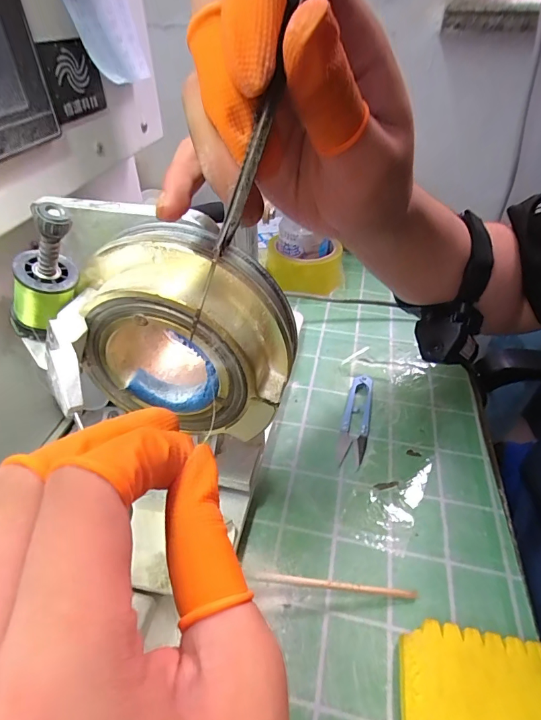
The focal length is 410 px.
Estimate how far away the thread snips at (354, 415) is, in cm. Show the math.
Opposite edges: (367, 376), (358, 466)
Physical size: about 8.3 cm
Apparent size = sqrt((367 - 358)^2 + (466 - 376)^2) = 90 px
Distance = focal length * physical size / apparent size = 410 * 8.3 / 90 = 37.8 cm
